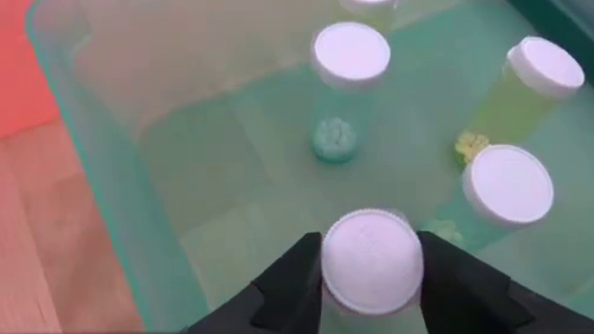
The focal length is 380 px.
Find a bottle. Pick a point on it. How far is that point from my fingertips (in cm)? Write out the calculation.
Where the fingertips would meet: pixel (377, 251), depth ≈ 10.9 cm
Bottle: pixel (542, 79), depth ≈ 12.8 cm
Forward = object depth - fingertip depth = 12.8 - 10.9 = 1.9 cm
Right of the fingertips ≈ 5.7 cm
Down from the fingertips ≈ -5.5 cm
Total distance = √(forward² + right² + down²) = √(1.9² + 5.7² + (-5.5)²) = 8.1 cm
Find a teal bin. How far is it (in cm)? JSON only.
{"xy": [175, 50], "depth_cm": 20.0}
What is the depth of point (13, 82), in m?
0.179
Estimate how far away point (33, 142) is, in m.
0.171
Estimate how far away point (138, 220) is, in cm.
15.9
